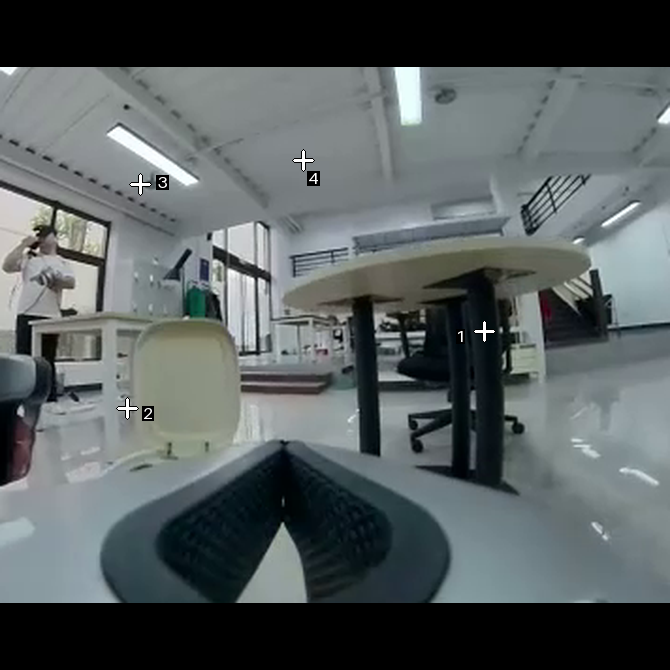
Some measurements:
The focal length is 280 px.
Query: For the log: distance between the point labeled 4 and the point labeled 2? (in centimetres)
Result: My estimate is 350 cm.
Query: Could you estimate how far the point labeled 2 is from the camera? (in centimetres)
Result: Somewhere near 221 cm.
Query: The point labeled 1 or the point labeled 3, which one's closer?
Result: The point labeled 1, I think.
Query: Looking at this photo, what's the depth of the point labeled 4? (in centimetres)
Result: Looks like 320 cm.
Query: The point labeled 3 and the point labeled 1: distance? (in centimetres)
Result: Straight line: 445 cm.
